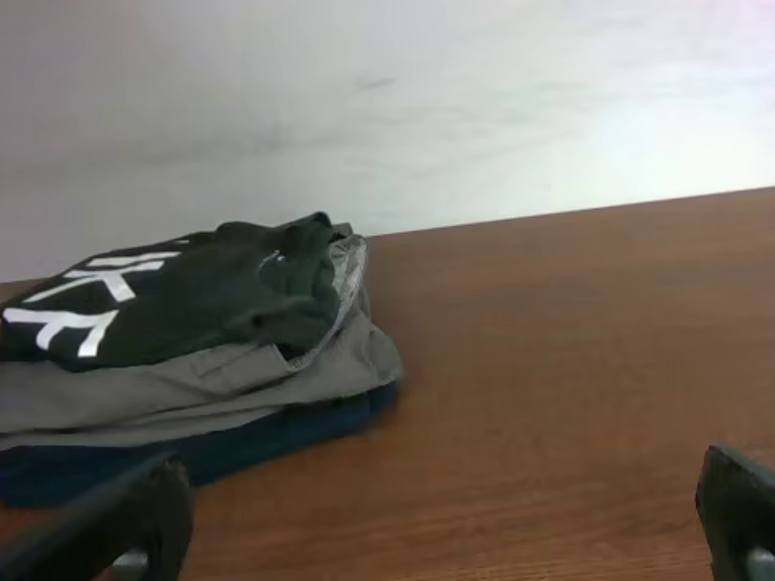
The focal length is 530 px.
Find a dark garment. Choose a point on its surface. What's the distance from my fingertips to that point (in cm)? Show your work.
Where the fingertips would meet: at (443, 477), depth ≈ 9.5 cm
Dark garment: at (176, 297), depth ≈ 37.3 cm
Ahead = object depth − fingertip depth = 37.3 − 9.5 = 27.8 cm
Right of the fingertips ≈ -19.4 cm
Down from the fingertips ≈ -2.9 cm
Total distance = √(ahead² + right² + down²) = √(27.8² + (-19.4)² + (-2.9)²) = 34.0 cm
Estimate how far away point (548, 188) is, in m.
0.610
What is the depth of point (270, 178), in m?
0.585
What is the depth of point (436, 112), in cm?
56.0
